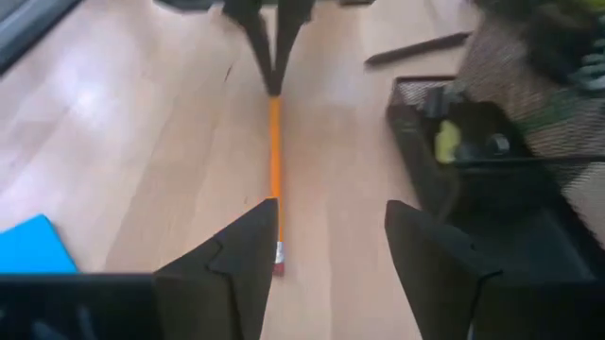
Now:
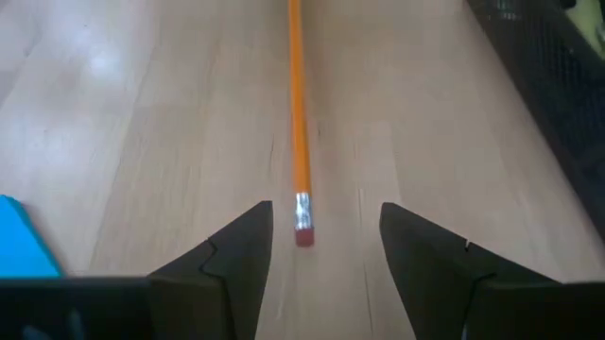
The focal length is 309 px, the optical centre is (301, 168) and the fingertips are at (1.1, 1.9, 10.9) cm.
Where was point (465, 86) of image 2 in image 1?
[381, 179]
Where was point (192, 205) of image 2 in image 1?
[185, 237]
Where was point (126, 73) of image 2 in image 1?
[142, 136]
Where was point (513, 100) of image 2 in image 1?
[409, 191]
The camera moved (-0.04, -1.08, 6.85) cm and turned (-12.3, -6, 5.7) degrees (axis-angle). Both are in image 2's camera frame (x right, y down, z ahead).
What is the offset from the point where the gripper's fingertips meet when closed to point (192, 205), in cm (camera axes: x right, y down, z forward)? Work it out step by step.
Match in image 1: (185, 237)
Lens distortion: small
With the camera's turn undone = (185, 237) rotated by (12.3, 6, -5.7) degrees = (227, 177)
Disparity in x = 227 − 192 = 35 px
Pixels from centre = 227 − 301 = -74 px
Depth = (focal length × move right − pixels from centre × move ahead) / disparity = (309 × (-0.04) − (-74) × 6.85) / 35 = (-12.36 − (-506.9)) / 35 = 494.54 / 35 = 14.1 cm
Right of the camera = (x − centre x) × depth / focal length = (192 − 301) × 14.1 / 309 = -5.0 cm
Down from the camera = (y − centre y) × depth / focal length = (205 − 168) × 14.1 / 309 = 1.7 cm
From the fingertips = (right, down, depth) − fingertips = (-5.0, 1.7, 14.1) − (1.1, 1.9, 10.9) = (-6.1, -0.2, 3.2) cm
Between the fingers? no
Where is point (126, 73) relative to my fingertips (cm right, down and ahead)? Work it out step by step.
Match in image 1: (142, 136)
Lens distortion: small
With the camera's turn undone = (142, 136) rotated by (12.3, 6, -5.7) degrees = (170, 84)
Disparity in x = 170 − 126 = 44 px
Pixels from centre = 170 − 301 = -131 px
Depth = (focal length × move right − pixels from centre × move ahead) / disparity = (309 × (-0.04) − (-131) × 6.85) / 44 = (-12.36 − (-897.35)) / 44 = 884.99 / 44 = 20.1 cm
Right of the camera ≈ -11.5 cm
Down from the camera ≈ -6.3 cm
From the fingertips = (right, down, depth) − fingertips = (-11.5, -6.3, 20.1) − (1.1, 1.9, 10.9) = (-12.6, -8.2, 9.2) cm
Between the fingers? no
